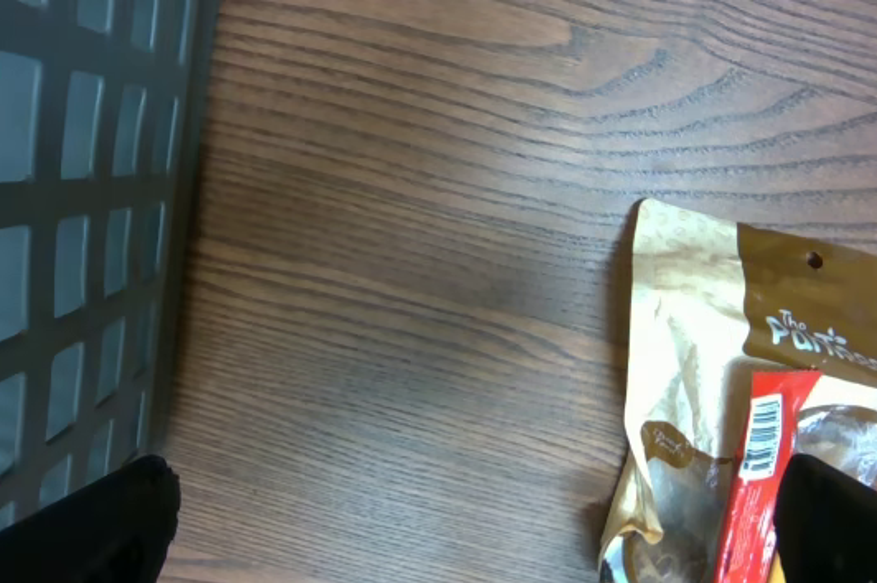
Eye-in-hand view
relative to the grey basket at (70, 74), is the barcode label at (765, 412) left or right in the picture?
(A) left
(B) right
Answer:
B
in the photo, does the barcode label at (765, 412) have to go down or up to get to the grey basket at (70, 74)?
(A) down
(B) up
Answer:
B
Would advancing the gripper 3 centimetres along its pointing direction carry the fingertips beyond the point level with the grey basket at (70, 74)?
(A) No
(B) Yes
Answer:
A
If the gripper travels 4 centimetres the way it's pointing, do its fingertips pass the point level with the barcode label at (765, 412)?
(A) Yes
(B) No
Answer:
B
